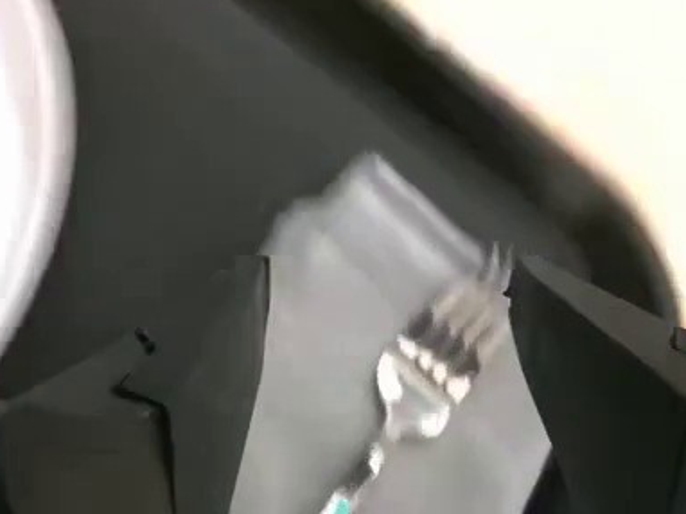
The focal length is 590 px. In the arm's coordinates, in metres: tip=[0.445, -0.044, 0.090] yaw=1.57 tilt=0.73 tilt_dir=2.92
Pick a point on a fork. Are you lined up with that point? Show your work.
Fork: at (408, 376)
Spot straight below the gripper: (325, 337)
Offset right in the picture ≈ 0.029 m
Offset up in the picture ≈ -0.012 m
Picture right, in the arm's axes = (cos(yaw), sin(yaw)) = (cos(1.57), sin(1.57)) = (0.001, 1.000)
Picture up, in the arm's axes = (-sin(yaw), cos(yaw)) = (-1.000, 0.001)
Move = offset right × picture right + offset up × picture up = 0.029 × (0.001, 1.000) + (-0.012) × (-1.000, 0.001) = (0.012, 0.029) m
Goal = tip + move = (0.445, -0.044) + (0.012, 0.029) = (0.457, -0.015) m
Length of the move = √(0.012² + 0.029²) = 0.031 m
Lined up (within 0.02 m)? 0.031 ≥ 0.02, so no
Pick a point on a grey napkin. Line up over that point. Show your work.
Grey napkin: at (351, 290)
Spot straight below the gripper: (325, 337)
Offset right in the picture ≈ 0.008 m
Offset up in the picture ≈ 0.016 m
Picture right, in the arm's axes = (cos(yaw), sin(yaw)) = (cos(1.57), sin(1.57)) = (0.001, 1.000)
Picture up, in the arm's axes = (-sin(yaw), cos(yaw)) = (-1.000, 0.001)
Move = offset right × picture right + offset up × picture up = 0.008 × (0.001, 1.000) + 0.016 × (-1.000, 0.001) = (-0.016, 0.008) m
Goal = tip + move = (0.445, -0.044) + (-0.016, 0.008) = (0.429, -0.036) m
Length of the move = √((-0.016)² + 0.008²) = 0.018 m
Lined up to begin with (within 0.02 m)? 0.018 < 0.02, so yes
